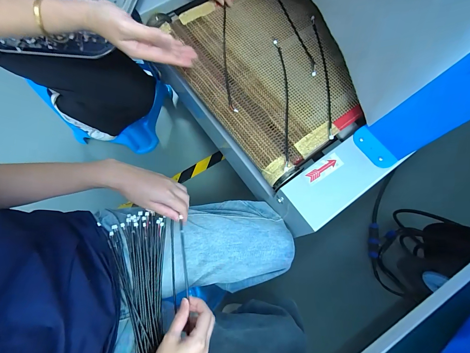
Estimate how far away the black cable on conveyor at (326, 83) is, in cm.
47.9
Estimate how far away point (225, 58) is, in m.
0.48
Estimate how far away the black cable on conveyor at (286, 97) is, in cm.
45.6
